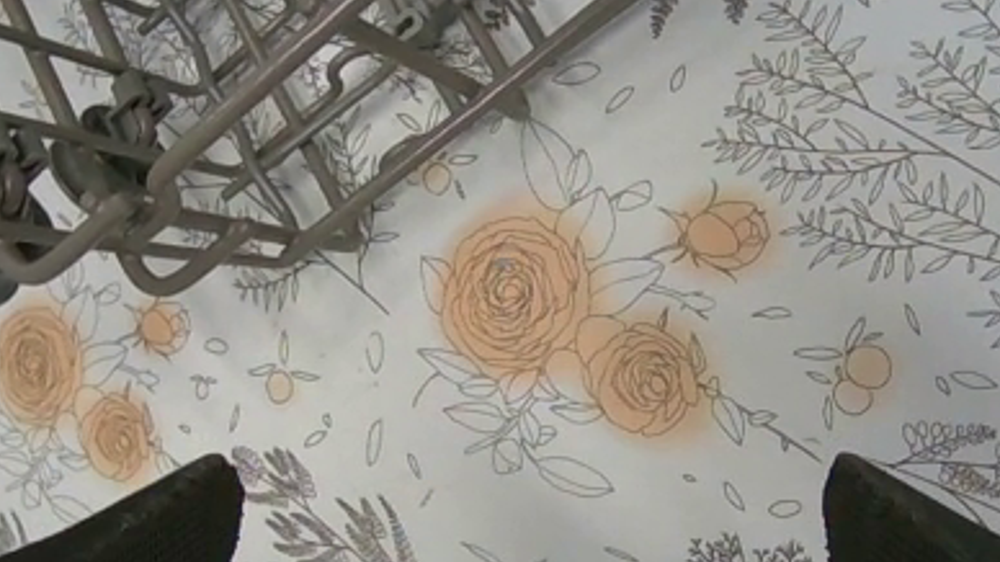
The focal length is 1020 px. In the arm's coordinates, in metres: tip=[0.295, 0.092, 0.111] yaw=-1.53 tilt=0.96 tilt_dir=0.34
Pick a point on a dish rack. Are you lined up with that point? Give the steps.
Dish rack: pixel (240, 24)
Where the gripper would land, going straight down: (695, 438)
Offset right in the image ≈ -0.127 m
Offset up in the image ≈ 0.113 m
Image right, in the arm's axes = (cos(yaw), sin(yaw)) = (cos(-1.53), sin(-1.53)) = (0.041, -0.999)
Image up, in the arm's axes = (-sin(yaw), cos(yaw)) = (0.999, 0.041)
Move = offset right × image right + offset up × image up = -0.127 × (0.041, -0.999) + 0.113 × (0.999, 0.041) = (0.108, 0.132) m
Goal = tip + move = (0.295, 0.092) + (0.108, 0.132) = (0.403, 0.224) m
Distance to move = √(0.108² + 0.132²) = 0.171 m
Lined up (within 0.02 m)? 0.171 ≥ 0.02, so no
